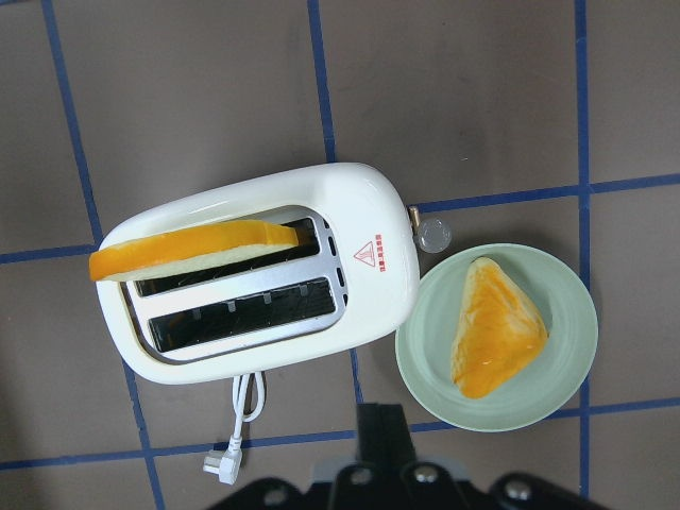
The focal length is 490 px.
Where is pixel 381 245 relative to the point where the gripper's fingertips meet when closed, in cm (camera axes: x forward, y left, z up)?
(16.4, -1.4, 6.4)

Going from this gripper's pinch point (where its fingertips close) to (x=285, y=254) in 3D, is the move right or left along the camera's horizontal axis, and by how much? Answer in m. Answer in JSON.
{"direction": "left", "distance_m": 0.051}

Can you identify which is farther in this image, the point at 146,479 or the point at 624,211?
the point at 146,479

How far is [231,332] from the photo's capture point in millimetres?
357

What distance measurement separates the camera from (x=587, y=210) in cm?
48.0

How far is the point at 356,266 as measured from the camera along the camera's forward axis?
0.33 metres

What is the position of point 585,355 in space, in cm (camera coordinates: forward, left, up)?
(49.2, -24.3, -10.0)

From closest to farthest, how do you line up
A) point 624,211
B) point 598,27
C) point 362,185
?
1. point 362,185
2. point 598,27
3. point 624,211

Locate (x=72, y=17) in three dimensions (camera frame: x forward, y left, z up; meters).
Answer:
(0.453, 0.248, 0.219)

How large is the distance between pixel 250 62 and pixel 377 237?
0.24 metres

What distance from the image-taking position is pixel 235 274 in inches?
13.29

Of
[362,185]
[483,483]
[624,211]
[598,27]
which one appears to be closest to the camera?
[362,185]

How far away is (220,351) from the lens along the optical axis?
13.69 inches

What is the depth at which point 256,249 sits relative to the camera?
0.953 feet

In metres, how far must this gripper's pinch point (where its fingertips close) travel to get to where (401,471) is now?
0.04

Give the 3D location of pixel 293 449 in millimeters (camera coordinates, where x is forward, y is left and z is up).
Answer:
(549, 54, -216)

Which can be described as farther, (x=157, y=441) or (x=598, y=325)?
(x=157, y=441)

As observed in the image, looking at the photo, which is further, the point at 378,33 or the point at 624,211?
the point at 624,211

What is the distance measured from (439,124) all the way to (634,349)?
309 millimetres

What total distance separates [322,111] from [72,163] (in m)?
0.25

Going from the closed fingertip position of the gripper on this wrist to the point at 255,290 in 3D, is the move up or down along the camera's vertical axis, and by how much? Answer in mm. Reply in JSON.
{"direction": "up", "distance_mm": 33}

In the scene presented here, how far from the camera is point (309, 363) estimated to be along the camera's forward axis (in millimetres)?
524

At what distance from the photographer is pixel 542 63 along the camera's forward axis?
45.1 centimetres

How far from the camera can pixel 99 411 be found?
0.55 metres

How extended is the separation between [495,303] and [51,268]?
17.60 inches

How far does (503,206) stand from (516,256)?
1.98 inches

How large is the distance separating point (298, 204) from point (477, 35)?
0.842 ft
